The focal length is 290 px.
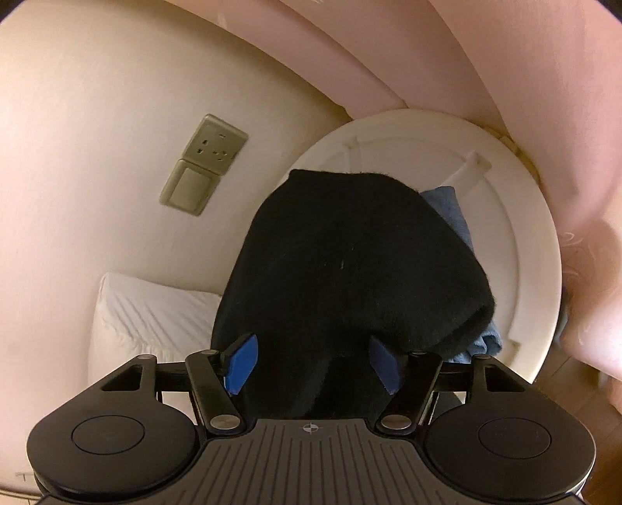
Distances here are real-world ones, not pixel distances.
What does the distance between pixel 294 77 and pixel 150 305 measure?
53.2 cm

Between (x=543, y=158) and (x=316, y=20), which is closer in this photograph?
(x=543, y=158)

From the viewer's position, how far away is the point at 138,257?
54.2 centimetres

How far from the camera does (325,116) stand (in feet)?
1.750

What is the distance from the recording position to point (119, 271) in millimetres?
533

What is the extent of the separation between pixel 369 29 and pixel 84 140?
467mm

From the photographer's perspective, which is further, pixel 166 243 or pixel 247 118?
pixel 166 243

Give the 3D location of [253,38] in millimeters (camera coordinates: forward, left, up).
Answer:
(283, 75, 302)

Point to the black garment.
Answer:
(350, 264)

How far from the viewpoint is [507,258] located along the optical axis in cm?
25.8

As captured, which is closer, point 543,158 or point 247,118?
point 543,158

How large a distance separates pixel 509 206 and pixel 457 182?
69mm

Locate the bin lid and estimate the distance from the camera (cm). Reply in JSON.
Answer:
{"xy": [517, 218], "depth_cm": 24.9}

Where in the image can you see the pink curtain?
(544, 78)

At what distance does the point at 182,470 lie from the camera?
0.040 metres

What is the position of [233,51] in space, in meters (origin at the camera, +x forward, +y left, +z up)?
(0.375, 0.129, 0.368)

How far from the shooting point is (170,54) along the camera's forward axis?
331 mm

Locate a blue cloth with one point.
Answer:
[451, 210]

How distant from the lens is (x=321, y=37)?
0.237 meters

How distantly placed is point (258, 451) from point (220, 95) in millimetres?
526

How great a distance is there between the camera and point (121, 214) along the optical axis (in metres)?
0.468
